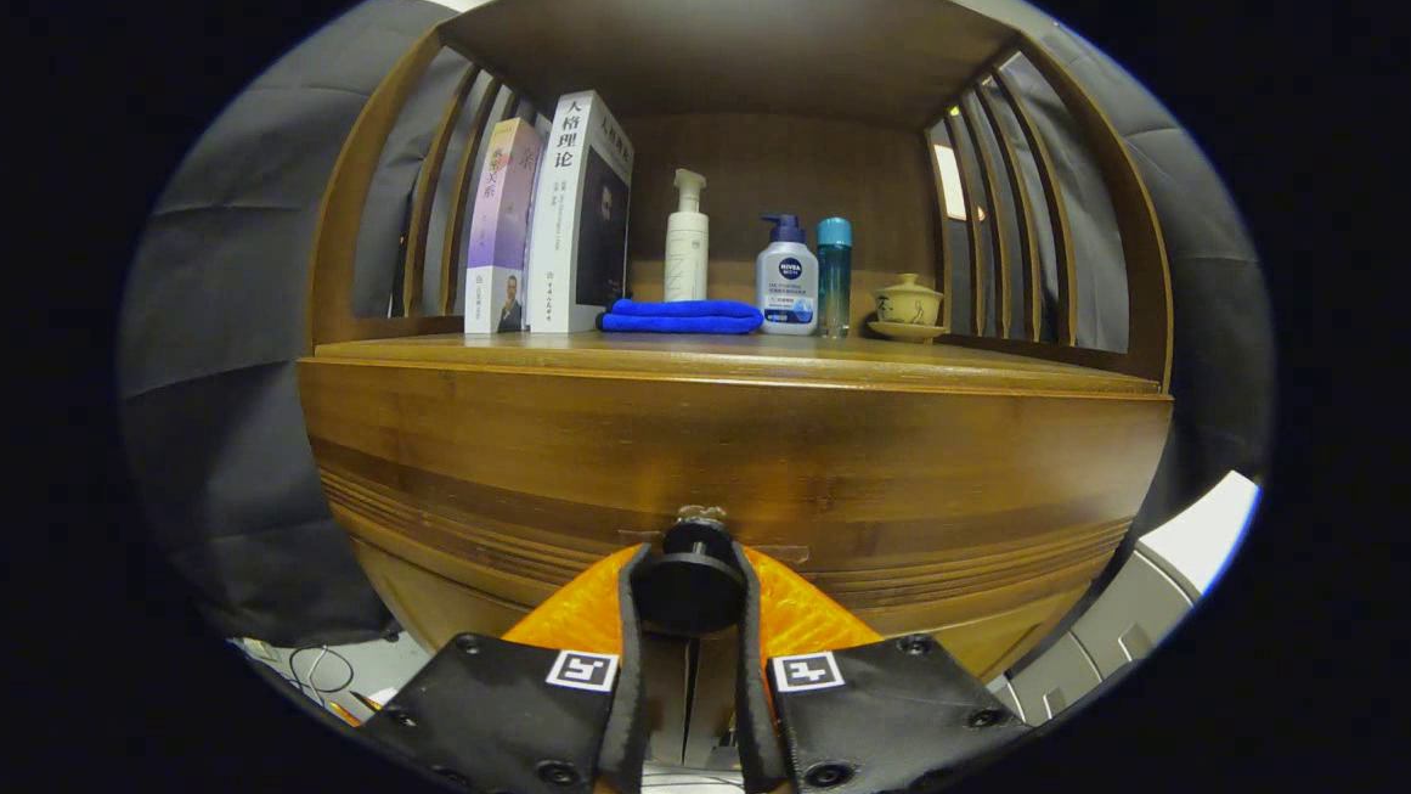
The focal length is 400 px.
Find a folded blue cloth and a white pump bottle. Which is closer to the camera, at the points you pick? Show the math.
Folded blue cloth: pixel (681, 316), depth ≈ 32.9 cm
White pump bottle: pixel (688, 245), depth ≈ 36.9 cm
Comparison: 32.9 < 36.9
Closer: folded blue cloth
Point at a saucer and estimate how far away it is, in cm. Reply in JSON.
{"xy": [908, 332], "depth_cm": 37.1}
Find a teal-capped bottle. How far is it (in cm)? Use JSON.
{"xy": [835, 272], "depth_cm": 36.9}
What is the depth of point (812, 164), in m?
0.43
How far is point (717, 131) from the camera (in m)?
0.43
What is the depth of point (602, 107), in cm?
27.5
